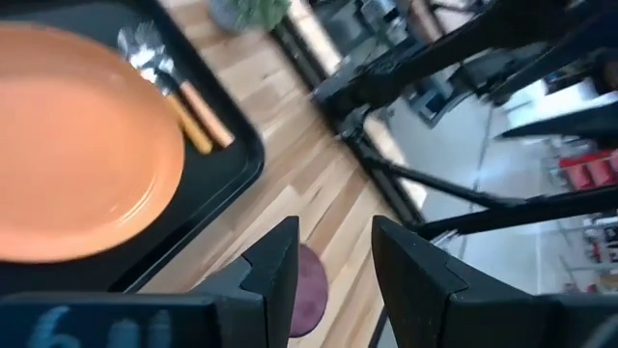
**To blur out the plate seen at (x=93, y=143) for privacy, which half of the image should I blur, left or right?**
Left

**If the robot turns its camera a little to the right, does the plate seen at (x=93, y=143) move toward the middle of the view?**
No

